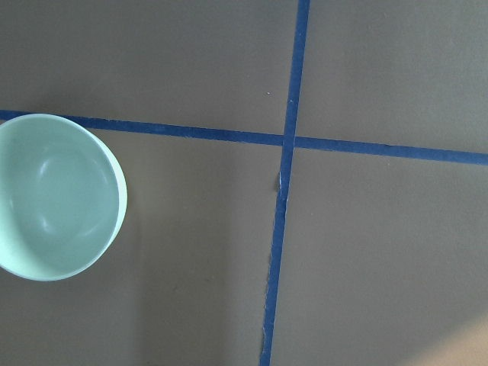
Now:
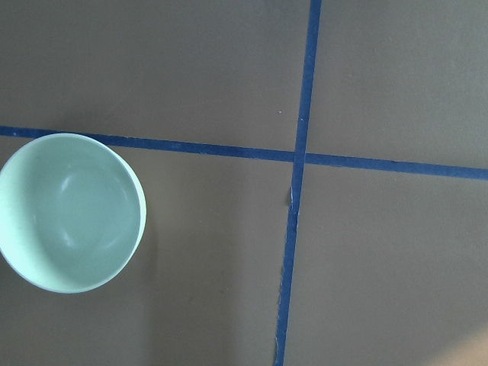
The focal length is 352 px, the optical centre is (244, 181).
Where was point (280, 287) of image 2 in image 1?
[268, 275]
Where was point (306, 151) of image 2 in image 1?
[296, 134]
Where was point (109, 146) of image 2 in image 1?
[88, 129]
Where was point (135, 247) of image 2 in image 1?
[114, 233]
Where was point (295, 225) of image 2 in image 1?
[284, 212]
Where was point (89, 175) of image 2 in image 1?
[69, 159]
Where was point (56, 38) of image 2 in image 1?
[32, 14]
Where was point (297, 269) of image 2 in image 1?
[286, 257]
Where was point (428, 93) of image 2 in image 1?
[424, 73]
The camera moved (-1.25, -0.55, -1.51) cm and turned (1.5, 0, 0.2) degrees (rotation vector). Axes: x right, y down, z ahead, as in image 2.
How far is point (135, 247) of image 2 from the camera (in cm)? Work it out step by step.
Match in image 1: (114, 233)
Lens distortion: small
With the camera's turn undone = (114, 233) rotated by (-1.5, 0, -0.2) degrees = (114, 243)
Parallax in x = 114 - 135 = -21 px
Pixels from centre = 114 - 244 = -130 px
Depth = (focal length · move right - pixels from centre · move ahead) / parallax = (352 · (-1.25) - (-130) · (-1.51)) / (-21) = (-440 - 196.3) / (-21) = -636.3 / (-21) = 30.3 cm
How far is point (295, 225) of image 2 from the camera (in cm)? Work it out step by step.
Match in image 1: (284, 212)
Lens distortion: small
With the camera's turn undone = (284, 212) rotated by (-1.5, 0, -0.2) degrees = (284, 221)
Parallax in x = 284 - 295 = -11 px
Pixels from centre = 284 - 244 = 40 px
Depth = (focal length · move right - pixels from centre · move ahead) / parallax = (352 · (-1.25) - 40 · (-1.51)) / (-11) = (-440 - (-60.4)) / (-11) = -379.6 / (-11) = 34.5 cm
